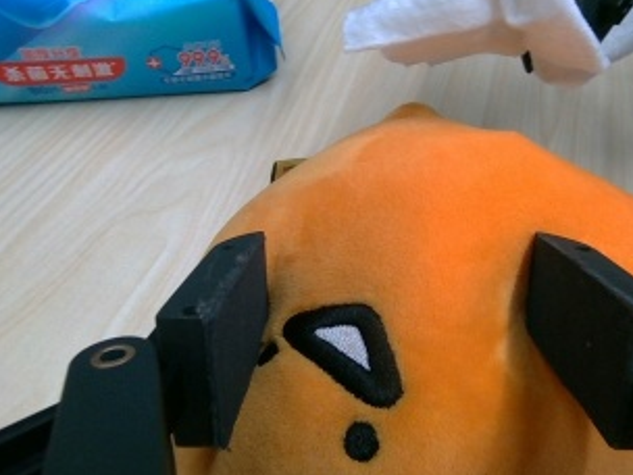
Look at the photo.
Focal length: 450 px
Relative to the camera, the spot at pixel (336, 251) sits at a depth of 10 cm.
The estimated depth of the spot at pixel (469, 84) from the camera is 28 cm.
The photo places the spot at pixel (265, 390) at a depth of 9 cm.
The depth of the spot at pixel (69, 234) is 21 cm.
